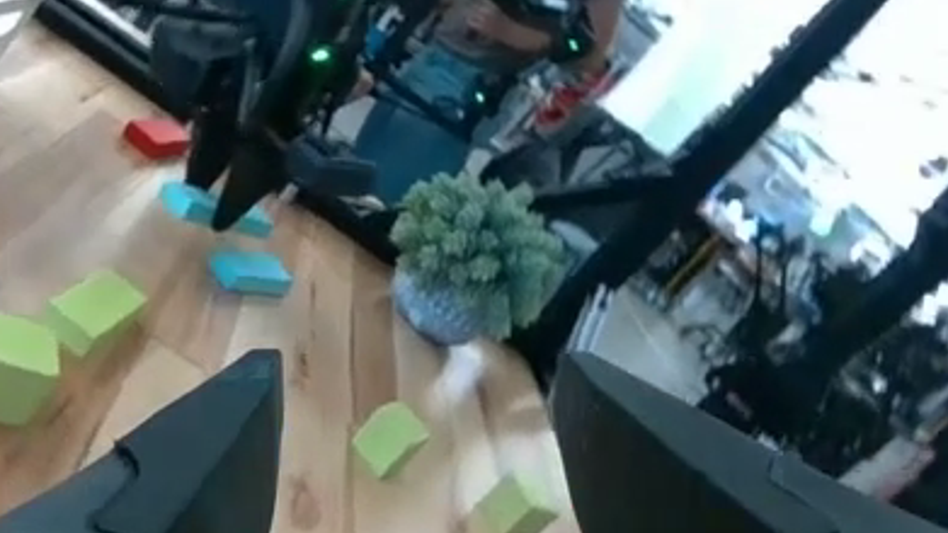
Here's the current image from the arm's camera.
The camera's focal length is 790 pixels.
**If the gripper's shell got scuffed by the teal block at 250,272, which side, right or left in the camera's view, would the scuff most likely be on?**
left

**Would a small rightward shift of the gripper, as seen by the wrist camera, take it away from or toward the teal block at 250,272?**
away from

